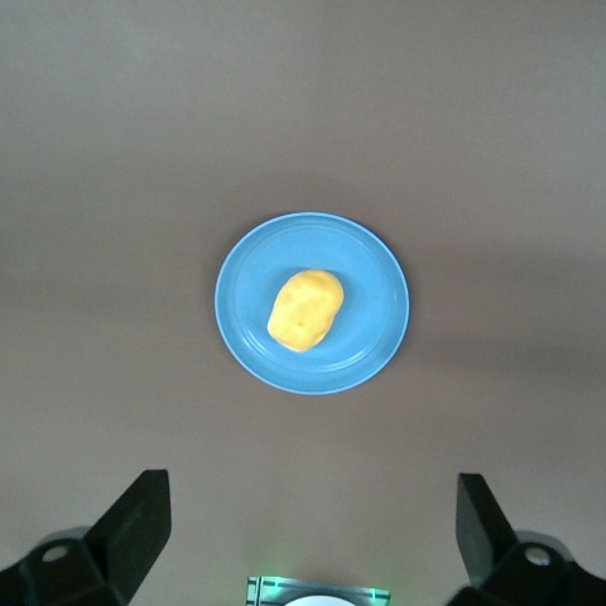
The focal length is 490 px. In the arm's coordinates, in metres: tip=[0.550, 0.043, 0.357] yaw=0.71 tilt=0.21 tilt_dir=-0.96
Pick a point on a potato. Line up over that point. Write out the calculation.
Potato: pixel (309, 299)
Where the gripper would land: (342, 253)
Error right in the picture ≈ -0.031 m
Error up in the picture ≈ -0.035 m
Picture right, in the arm's axes = (cos(yaw), sin(yaw)) = (cos(0.71), sin(0.71)) = (0.758, 0.652)
Picture up, in the arm's axes = (-sin(yaw), cos(yaw)) = (-0.652, 0.758)
Move = error right × picture right + error up × picture up = -0.031 × (0.758, 0.652) + (-0.035) × (-0.652, 0.758) = (-0.001, -0.047) m
New position = tip + move = (0.550, 0.043) + (-0.001, -0.047) = (0.549, -0.004) m
Length of the move = √((-0.001)² + (-0.047)²) = 0.047 m
Lined up already (within 0.02 m)? 0.047 ≥ 0.02, so no
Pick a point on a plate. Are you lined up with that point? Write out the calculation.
Plate: pixel (294, 243)
Where the gripper would land: (342, 253)
Error right in the picture ≈ -0.048 m
Error up in the picture ≈ 0.013 m
Picture right, in the arm's axes = (cos(yaw), sin(yaw)) = (cos(0.71), sin(0.71)) = (0.758, 0.652)
Picture up, in the arm's axes = (-sin(yaw), cos(yaw)) = (-0.652, 0.758)
Move = error right × picture right + error up × picture up = -0.048 × (0.758, 0.652) + 0.013 × (-0.652, 0.758) = (-0.045, -0.021) m
New position = tip + move = (0.550, 0.043) + (-0.045, -0.021) = (0.505, 0.022) m
Length of the move = √((-0.045)² + (-0.021)²) = 0.050 m
Lined up (within 0.02 m)? 0.050 ≥ 0.02, so no
